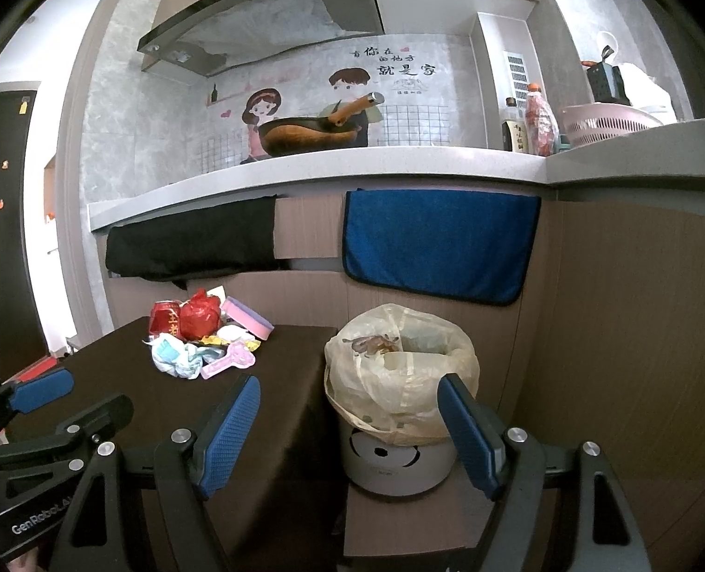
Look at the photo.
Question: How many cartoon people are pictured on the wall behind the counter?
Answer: There are two cartoon people on the wall.

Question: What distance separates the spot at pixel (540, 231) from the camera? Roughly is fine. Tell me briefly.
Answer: The estimated depth of the spot at pixel (540, 231) from the camera is 463 mm.

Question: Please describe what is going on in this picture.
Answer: A pile of mixed items, including a red can and crumpled bits, sits on a dark surface beside a container lined with a plastic bag. Behind them, cloths hang below a pale counter that holds a pan, bottles and a pink basket. Black gripper arms with blue pads reach in from the bottom of the view.

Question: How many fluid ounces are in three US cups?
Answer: 24 fluid ounces

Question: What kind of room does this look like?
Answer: It looks like a kitchen, with a range hood above a pale counter.

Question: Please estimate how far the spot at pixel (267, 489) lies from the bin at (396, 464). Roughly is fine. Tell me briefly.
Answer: Straight-line distance, the spot at pixel (267, 489) to the bin at (396, 464): 244 mm.

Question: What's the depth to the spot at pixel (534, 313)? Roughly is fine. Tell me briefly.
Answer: The spot at pixel (534, 313) has a depth from the camera of 508 mm.

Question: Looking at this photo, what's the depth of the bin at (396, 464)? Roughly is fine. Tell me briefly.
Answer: From where the picture was taken, the bin at (396, 464) is about 383 mm away.

